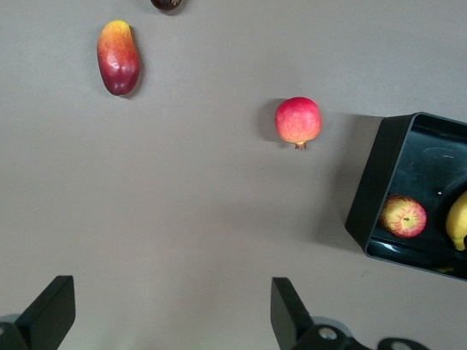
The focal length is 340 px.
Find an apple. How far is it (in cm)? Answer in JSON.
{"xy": [402, 216], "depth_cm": 56.1}
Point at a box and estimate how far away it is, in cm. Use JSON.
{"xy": [418, 156], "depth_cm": 60.9}
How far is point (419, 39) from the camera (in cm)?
57.4
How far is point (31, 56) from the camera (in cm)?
59.7
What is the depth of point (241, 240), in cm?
64.8
